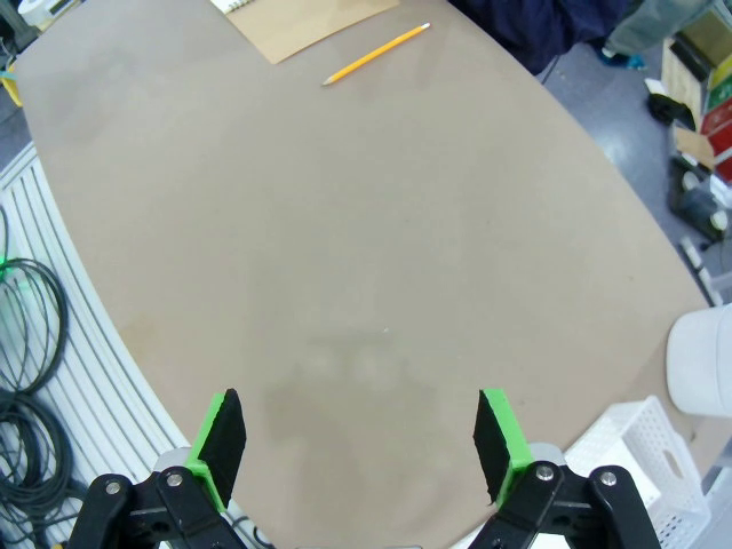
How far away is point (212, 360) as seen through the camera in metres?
0.39

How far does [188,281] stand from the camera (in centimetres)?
40.5

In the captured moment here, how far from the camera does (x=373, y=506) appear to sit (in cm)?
37.4

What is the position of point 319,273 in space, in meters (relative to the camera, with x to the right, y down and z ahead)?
(-0.047, -0.011, 0.413)

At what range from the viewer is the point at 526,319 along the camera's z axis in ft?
1.37

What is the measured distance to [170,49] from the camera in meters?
0.46

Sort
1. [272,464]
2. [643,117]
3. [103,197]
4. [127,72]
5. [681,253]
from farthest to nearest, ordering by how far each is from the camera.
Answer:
[643,117]
[681,253]
[127,72]
[103,197]
[272,464]

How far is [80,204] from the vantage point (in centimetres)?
41.4

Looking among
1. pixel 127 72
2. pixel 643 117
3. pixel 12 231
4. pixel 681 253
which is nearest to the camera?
pixel 127 72

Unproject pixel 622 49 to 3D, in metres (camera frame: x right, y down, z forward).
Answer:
(1.149, -1.059, 1.405)

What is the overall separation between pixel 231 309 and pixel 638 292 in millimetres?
465

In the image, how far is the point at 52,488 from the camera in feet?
1.47

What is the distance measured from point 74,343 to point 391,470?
493 mm

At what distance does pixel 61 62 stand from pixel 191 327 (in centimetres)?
49.5

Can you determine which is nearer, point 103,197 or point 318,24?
point 103,197

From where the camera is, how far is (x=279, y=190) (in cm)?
42.7

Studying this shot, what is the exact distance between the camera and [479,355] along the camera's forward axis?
1.335 ft

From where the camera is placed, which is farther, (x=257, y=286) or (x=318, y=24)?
(x=318, y=24)

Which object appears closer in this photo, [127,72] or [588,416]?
[588,416]

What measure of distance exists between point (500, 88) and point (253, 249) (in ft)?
1.18

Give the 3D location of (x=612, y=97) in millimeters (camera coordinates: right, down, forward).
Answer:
(1096, -838, 1503)

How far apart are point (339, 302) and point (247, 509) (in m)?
0.23

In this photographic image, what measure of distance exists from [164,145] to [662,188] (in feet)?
6.04
